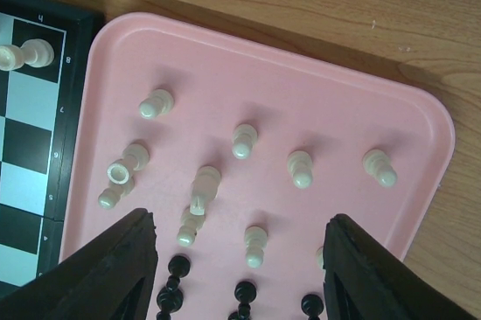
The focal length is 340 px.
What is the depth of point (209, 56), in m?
0.21
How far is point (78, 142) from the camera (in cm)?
21.8
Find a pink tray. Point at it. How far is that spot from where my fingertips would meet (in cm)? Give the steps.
Where the fingertips would meet: at (242, 231), depth ≈ 9.5 cm
Pink tray: at (329, 110), depth ≈ 20.8 cm
Ahead = object depth − fingertip depth = 20.8 − 9.5 = 11.3 cm
Right of the fingertips ≈ 5.4 cm
Down from the fingertips ≈ -3.3 cm
Total distance = √(ahead² + right² + down²) = √(11.3² + 5.4² + (-3.3)²) = 13.0 cm
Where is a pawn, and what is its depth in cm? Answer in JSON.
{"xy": [35, 52], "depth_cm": 19.1}
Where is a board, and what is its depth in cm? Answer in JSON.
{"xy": [20, 114], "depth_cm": 21.4}
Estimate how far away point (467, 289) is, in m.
0.23
